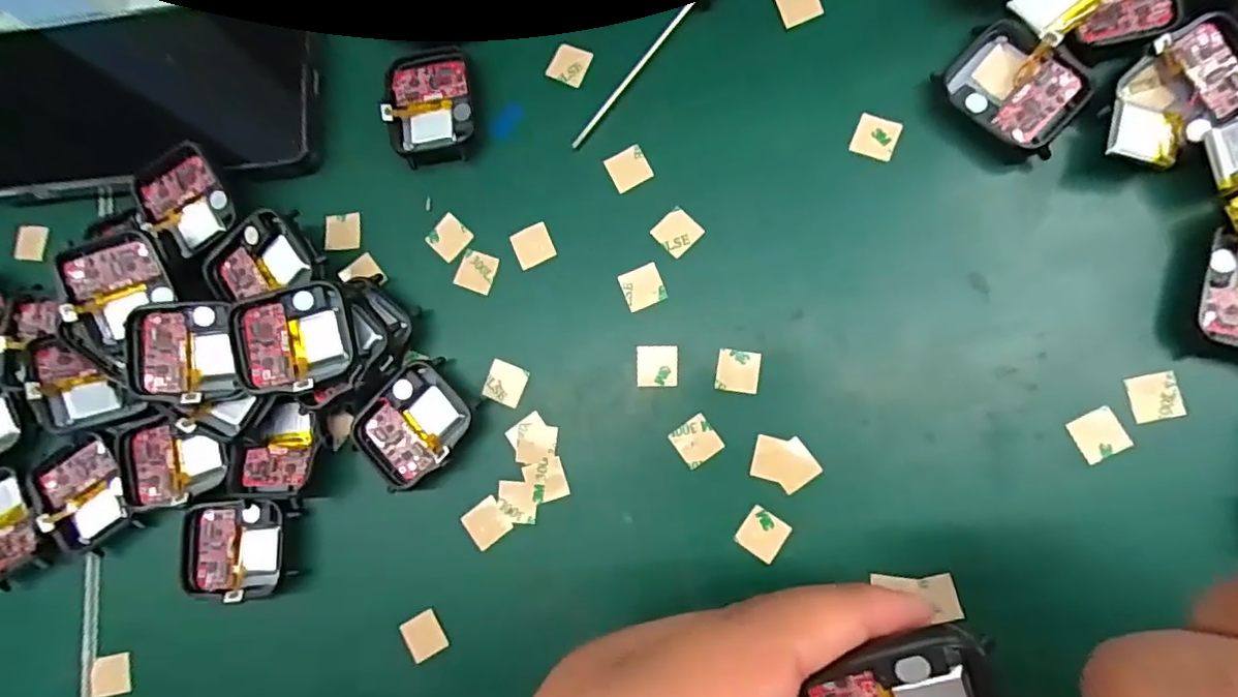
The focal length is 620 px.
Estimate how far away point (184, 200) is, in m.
0.249
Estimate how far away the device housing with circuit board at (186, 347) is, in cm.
23.5
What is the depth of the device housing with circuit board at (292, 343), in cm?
22.7
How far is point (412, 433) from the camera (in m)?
0.233
